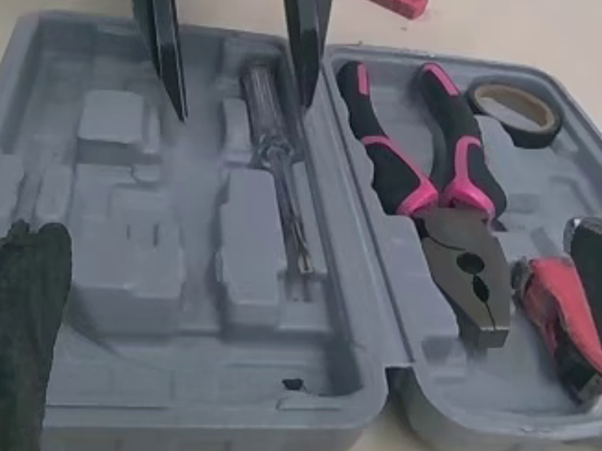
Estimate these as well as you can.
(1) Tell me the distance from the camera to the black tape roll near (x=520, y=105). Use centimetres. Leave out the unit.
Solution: 34.6
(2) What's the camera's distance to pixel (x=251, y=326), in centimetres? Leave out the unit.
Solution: 20.8
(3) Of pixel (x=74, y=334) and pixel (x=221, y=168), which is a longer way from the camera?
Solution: pixel (x=221, y=168)
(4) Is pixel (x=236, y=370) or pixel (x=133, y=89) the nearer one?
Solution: pixel (x=236, y=370)
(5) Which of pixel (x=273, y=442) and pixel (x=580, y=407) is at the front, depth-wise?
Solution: pixel (x=273, y=442)
